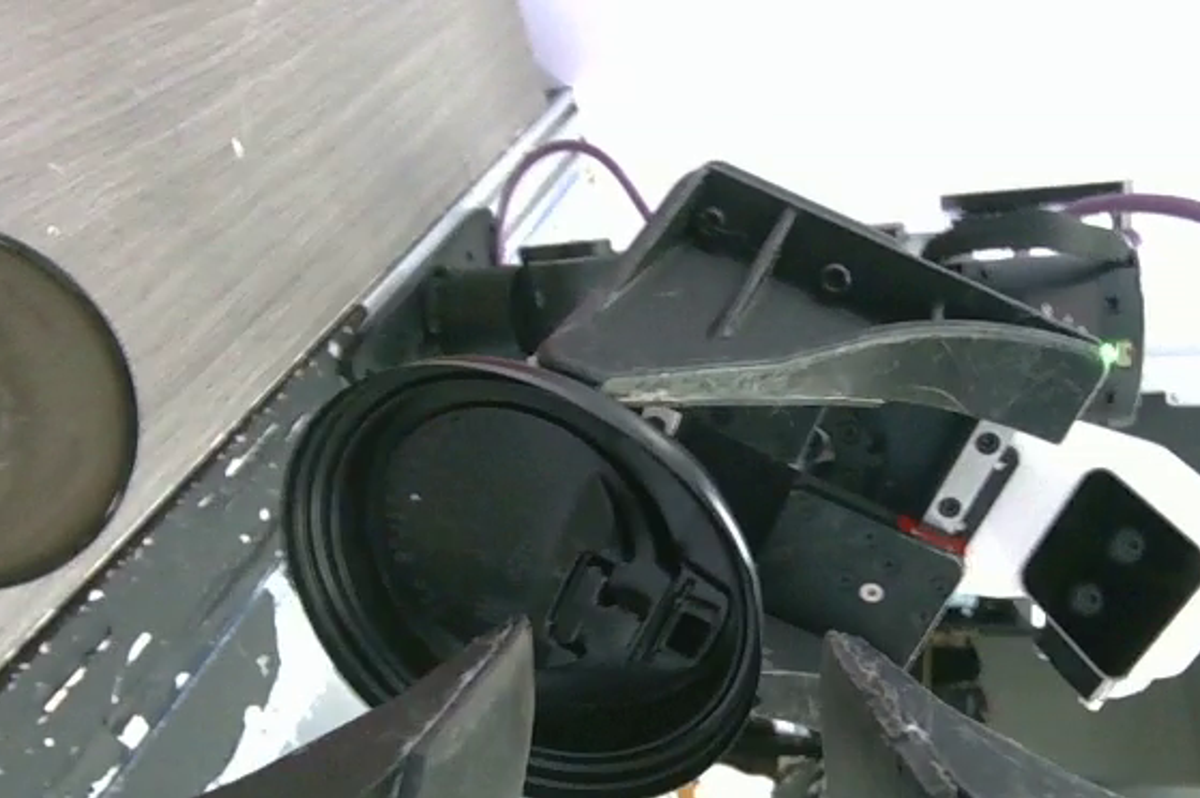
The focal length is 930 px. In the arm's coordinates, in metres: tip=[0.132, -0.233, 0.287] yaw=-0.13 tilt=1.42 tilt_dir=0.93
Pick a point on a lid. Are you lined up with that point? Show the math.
Lid: at (486, 558)
Going straight down, the gripper lands: left of the image
Offset right in the image ≈ 0.016 m
Offset up in the image ≈ 0.015 m
Image right, in the arm's axes = (cos(yaw), sin(yaw)) = (cos(-0.13), sin(-0.13)) = (0.992, -0.130)
Image up, in the arm's axes = (-sin(yaw), cos(yaw)) = (0.130, 0.992)
Move = offset right × image right + offset up × image up = 0.016 × (0.992, -0.130) + 0.015 × (0.130, 0.992) = (0.018, 0.013) m
Goal = tip + move = (0.132, -0.233) + (0.018, 0.013) = (0.150, -0.220) m
Length of the move = √(0.018² + 0.013²) = 0.022 m
Lined up (within 0.02 m)? 0.022 ≥ 0.02, so no
